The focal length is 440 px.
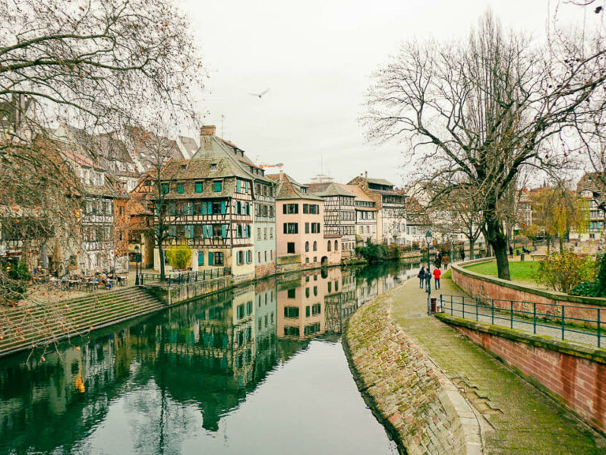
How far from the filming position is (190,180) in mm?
39467

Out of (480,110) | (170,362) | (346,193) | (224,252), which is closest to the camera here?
(170,362)

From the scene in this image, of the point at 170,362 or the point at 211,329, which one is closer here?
the point at 170,362

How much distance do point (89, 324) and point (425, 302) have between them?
17498 mm

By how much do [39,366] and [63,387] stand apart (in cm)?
279

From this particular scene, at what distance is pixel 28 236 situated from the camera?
7.82 m

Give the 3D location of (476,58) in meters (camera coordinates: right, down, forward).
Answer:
(8.40, -8.19, 21.73)

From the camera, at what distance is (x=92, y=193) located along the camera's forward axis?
9056mm

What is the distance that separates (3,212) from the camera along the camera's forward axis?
7722mm

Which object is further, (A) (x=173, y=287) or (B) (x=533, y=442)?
(A) (x=173, y=287)

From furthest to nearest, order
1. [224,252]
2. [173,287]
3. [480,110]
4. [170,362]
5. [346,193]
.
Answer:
[346,193] → [224,252] → [173,287] → [480,110] → [170,362]

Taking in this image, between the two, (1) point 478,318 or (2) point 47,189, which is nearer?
(2) point 47,189

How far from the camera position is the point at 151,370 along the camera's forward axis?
17.6 meters

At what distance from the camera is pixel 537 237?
74597 millimetres

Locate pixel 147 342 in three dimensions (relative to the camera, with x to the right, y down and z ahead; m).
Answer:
(-7.72, 5.68, 21.51)

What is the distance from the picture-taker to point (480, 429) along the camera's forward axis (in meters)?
9.41

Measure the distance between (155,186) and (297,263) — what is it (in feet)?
64.2

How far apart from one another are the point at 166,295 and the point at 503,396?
23.5 metres

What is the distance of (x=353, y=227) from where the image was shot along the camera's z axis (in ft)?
210

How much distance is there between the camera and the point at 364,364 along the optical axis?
17.6 m

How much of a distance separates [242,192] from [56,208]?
32.6 metres

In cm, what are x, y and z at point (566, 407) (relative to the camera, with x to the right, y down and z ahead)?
(588, 402, 1004)

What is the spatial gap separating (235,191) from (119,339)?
19180 millimetres
